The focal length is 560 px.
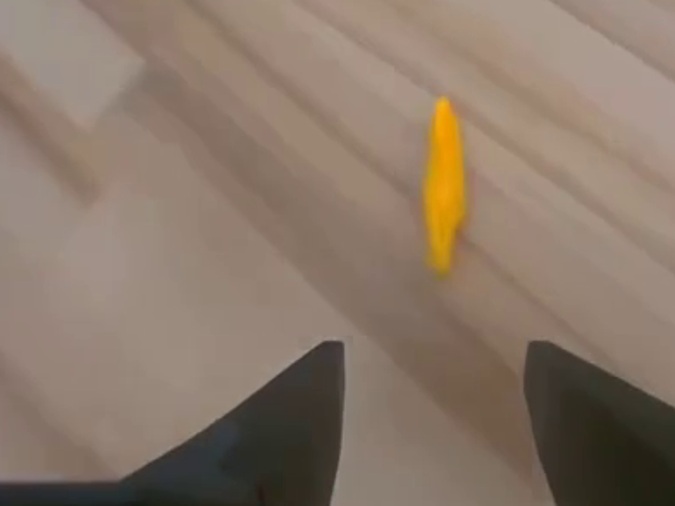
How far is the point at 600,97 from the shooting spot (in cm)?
19.9

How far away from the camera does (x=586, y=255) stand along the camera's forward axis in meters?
0.192

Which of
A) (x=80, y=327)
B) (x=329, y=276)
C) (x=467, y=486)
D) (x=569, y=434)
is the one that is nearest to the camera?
(x=569, y=434)

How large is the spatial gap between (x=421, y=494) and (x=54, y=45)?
0.248m

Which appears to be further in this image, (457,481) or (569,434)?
(457,481)

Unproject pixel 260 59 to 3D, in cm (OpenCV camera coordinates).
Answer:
(-3.1, -8.0, 23.7)

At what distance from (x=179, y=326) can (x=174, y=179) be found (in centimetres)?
6.0

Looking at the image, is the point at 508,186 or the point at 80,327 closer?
the point at 508,186

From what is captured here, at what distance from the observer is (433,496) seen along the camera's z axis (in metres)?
0.193

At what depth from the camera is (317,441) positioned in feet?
0.262

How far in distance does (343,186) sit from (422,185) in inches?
1.22

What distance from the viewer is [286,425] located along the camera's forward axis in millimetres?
70

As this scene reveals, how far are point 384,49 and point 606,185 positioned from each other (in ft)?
0.332

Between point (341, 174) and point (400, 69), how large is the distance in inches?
1.88

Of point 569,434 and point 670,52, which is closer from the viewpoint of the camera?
point 569,434

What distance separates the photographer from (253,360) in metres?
0.217

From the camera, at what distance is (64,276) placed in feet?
0.802

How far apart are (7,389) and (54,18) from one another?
16.6cm

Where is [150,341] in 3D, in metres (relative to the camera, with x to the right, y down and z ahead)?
(-0.074, 0.036, 0.229)

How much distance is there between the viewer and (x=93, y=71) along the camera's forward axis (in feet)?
0.844

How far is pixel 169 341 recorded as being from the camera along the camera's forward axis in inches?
8.95

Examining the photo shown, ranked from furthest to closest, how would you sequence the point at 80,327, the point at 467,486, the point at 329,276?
the point at 80,327 → the point at 329,276 → the point at 467,486

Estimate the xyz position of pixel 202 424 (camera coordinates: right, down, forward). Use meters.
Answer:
(-0.051, 0.066, 0.218)
